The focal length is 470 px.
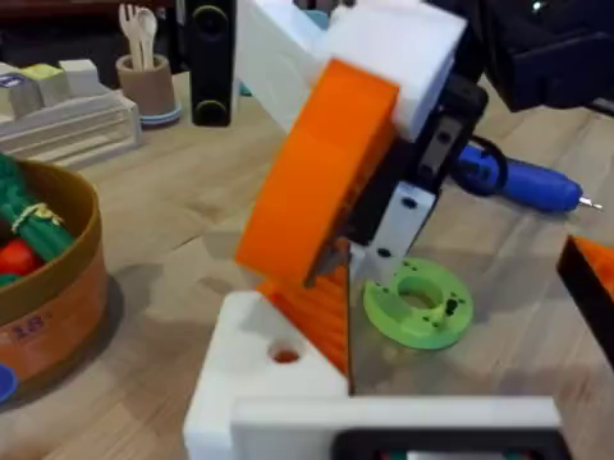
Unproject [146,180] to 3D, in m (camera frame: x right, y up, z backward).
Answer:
(-0.164, 0.051, -0.497)

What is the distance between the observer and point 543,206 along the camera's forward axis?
20.12 inches

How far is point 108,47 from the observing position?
2792mm

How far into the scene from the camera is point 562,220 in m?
0.513

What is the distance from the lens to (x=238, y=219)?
0.460 metres

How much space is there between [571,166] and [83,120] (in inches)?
24.04

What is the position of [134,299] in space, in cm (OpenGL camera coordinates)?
(-13.1, -5.3, -36.8)

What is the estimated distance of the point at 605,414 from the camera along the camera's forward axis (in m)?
0.317

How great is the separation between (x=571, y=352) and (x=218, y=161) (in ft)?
1.321

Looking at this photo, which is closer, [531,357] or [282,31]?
[282,31]

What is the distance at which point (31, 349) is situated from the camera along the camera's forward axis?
0.893 feet

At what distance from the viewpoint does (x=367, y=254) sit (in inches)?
8.78

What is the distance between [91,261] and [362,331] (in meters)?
0.196

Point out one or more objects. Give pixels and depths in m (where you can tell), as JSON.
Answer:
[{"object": "terracotta bucket", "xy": [15, 294], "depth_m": 0.243}, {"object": "green ring-shaped disc", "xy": [415, 303]}, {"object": "blue screwdriver", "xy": [521, 183], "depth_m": 0.510}]

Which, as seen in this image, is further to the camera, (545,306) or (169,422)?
(545,306)

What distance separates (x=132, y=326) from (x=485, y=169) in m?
0.403

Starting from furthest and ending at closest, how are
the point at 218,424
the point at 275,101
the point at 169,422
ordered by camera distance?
the point at 169,422
the point at 275,101
the point at 218,424

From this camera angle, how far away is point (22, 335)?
0.858 ft
